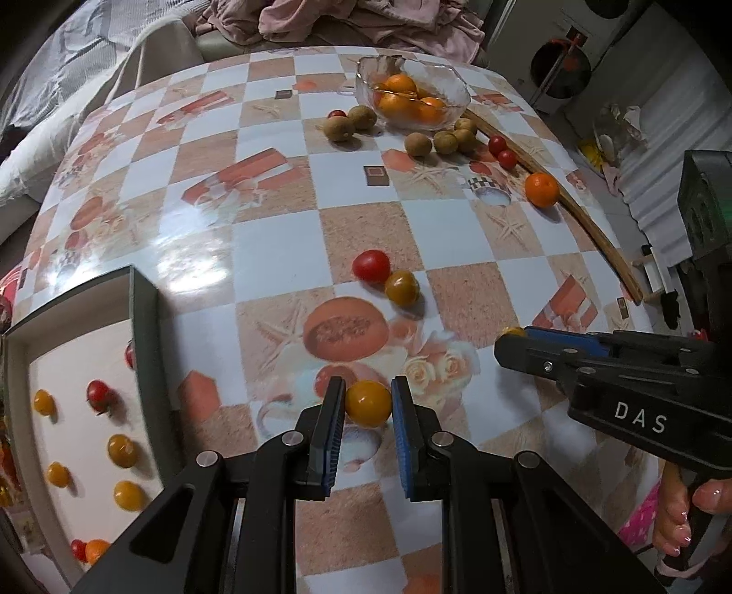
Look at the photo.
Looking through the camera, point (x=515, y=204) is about 240 mm away.
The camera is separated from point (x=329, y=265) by 187 mm.
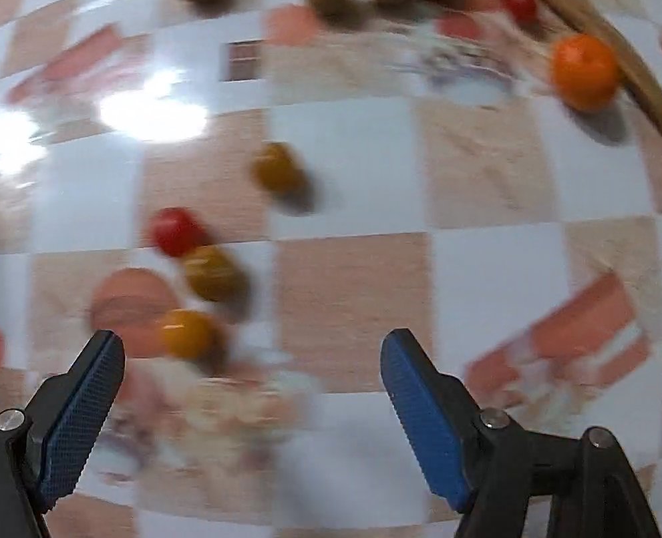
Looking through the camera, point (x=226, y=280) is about 156 mm away.
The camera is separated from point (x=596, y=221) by 166 mm.
